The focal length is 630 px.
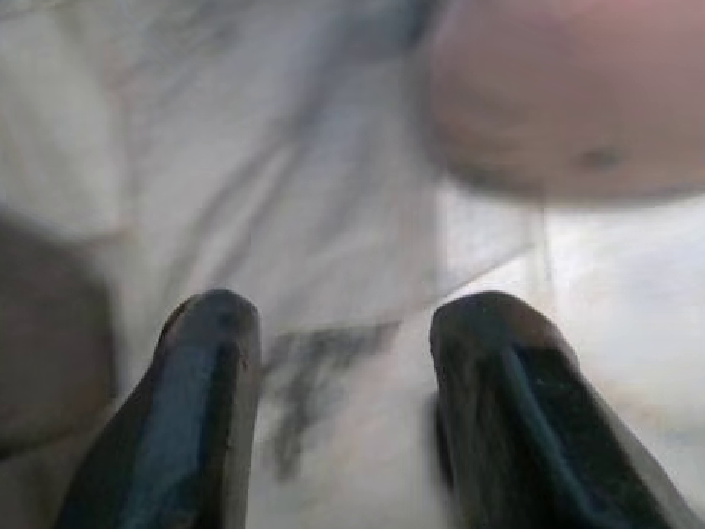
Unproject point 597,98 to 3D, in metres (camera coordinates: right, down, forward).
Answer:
(0.153, -0.104, 0.405)

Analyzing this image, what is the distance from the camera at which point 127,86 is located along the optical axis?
0.711 m

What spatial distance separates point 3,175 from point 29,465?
0.421 metres

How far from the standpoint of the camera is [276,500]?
0.641m

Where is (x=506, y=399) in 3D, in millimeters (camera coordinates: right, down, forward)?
(17, 15, 70)

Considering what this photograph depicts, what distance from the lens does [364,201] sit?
63.9 centimetres

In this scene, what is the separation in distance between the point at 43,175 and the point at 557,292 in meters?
0.596

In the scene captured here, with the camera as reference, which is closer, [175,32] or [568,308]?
[568,308]

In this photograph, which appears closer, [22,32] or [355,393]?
[355,393]

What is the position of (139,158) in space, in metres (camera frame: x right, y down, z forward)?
(-0.243, -0.121, 0.693)

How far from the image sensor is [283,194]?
65.1 cm

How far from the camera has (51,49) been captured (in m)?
0.736

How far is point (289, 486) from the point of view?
64.0 centimetres

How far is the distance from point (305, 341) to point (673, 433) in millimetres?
358

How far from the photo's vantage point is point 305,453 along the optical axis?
0.638 metres

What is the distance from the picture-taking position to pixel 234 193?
2.165ft

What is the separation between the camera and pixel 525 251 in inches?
24.33

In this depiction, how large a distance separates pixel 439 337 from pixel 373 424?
55.0 centimetres

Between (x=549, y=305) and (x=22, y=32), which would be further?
(x=22, y=32)

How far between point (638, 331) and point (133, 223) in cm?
53.2

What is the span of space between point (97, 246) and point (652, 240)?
0.581 meters
